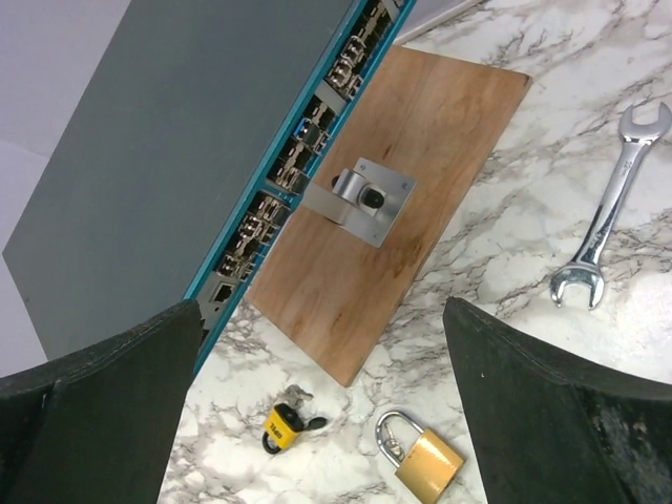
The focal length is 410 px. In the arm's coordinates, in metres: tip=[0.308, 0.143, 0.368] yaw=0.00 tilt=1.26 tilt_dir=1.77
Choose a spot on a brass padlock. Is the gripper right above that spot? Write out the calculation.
Brass padlock: at (431, 466)
Spot straight below the gripper: (513, 363)
Gap right in the picture ≈ -0.094 m
Gap up in the picture ≈ -0.103 m
Picture right, in the arm's axes = (cos(yaw), sin(yaw)) = (cos(0.00), sin(0.00)) = (1.000, 0.000)
Picture up, in the arm's axes = (-sin(yaw), cos(yaw)) = (0.000, 1.000)
Move = gap right · picture right + gap up · picture up = -0.094 · (1.000, 0.000) + (-0.103) · (0.000, 1.000) = (-0.094, -0.103) m
New position = tip + move = (0.308, 0.143) + (-0.094, -0.103) = (0.214, 0.040) m
Length of the move = √((-0.094)² + (-0.103)²) = 0.139 m
Lined up (within 0.02 m)? 0.139 ≥ 0.02, so no
